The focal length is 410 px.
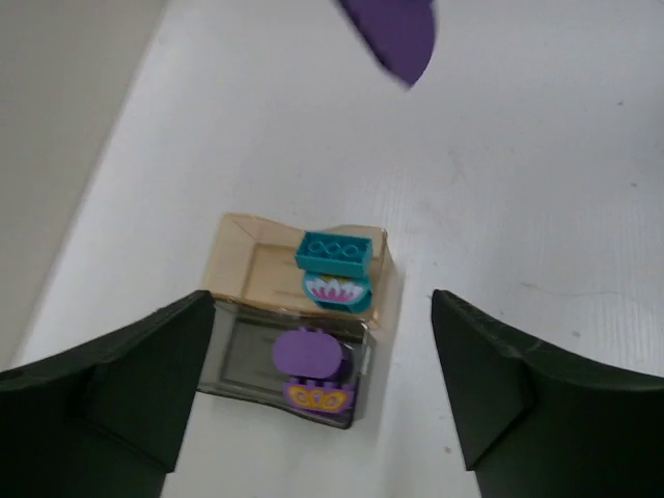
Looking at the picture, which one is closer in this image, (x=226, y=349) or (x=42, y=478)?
(x=42, y=478)

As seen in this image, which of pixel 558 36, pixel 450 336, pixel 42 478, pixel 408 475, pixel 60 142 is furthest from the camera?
pixel 60 142

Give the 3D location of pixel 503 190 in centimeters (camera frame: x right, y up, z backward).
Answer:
(16.5, 6.3, -39.5)

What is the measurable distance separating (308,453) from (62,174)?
441 mm

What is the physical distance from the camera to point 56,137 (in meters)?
0.484

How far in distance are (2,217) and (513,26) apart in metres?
0.606

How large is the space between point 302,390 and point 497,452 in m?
0.270

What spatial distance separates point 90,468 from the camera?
0.256ft

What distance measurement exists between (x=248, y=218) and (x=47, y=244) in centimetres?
29.1

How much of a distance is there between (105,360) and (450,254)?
0.342 m

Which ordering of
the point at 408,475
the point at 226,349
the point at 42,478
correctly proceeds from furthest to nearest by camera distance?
the point at 226,349 → the point at 408,475 → the point at 42,478

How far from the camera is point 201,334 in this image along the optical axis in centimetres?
14.0

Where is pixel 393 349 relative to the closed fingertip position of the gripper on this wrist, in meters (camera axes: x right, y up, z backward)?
(0.059, -0.070, -0.221)

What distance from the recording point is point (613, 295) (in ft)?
1.118

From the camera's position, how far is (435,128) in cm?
43.7

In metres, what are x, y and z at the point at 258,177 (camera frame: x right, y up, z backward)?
(-0.089, 0.089, -0.472)

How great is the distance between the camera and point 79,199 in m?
0.524

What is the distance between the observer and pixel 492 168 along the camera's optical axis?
0.406 m

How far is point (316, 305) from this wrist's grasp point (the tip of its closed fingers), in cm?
23.2

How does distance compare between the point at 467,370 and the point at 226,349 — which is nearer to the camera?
the point at 467,370

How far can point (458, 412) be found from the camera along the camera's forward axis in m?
0.120

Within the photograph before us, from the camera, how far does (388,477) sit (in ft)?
1.104

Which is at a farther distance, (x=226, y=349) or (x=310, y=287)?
(x=226, y=349)

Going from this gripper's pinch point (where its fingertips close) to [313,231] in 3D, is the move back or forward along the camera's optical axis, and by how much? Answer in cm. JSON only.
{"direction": "forward", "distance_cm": 22.5}

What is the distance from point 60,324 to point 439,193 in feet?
1.495

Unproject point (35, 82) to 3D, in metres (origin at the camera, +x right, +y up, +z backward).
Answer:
(-0.338, 0.195, -0.454)

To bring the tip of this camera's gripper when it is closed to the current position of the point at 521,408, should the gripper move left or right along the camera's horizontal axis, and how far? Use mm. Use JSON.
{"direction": "right", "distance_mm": 42}
